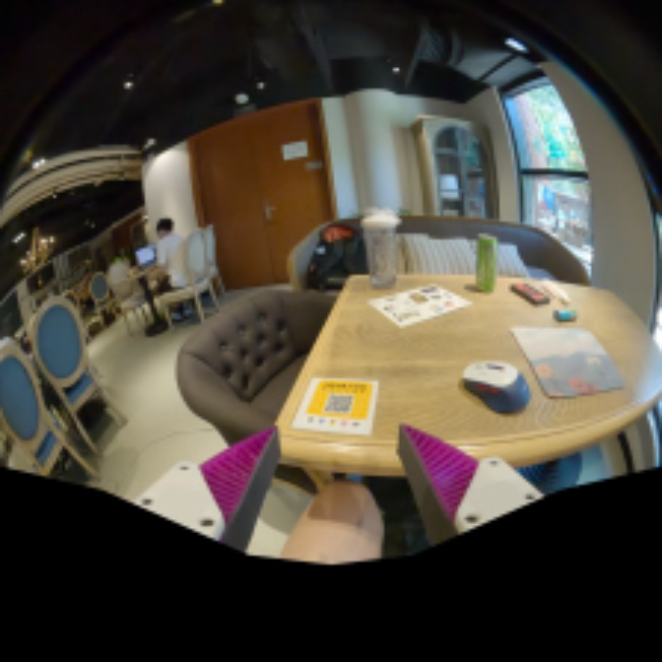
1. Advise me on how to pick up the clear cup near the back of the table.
Grip its sides gently and keep it upright.
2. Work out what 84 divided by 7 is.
12
3. Depth to the sofa at x=444, y=255, please.
Approximately 52.3 inches.
4. What's the depth to the knee at x=332, y=527?
Approximately 13.3 inches.
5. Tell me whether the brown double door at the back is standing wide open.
No, it's closed.
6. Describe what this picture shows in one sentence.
A wide-angle view past two purple-padded gripper fingers shows a café-like room with a wooden table holding a computer mouse, a mat, a QR code card and a few other items, while a person sits working at a laptop in the background.
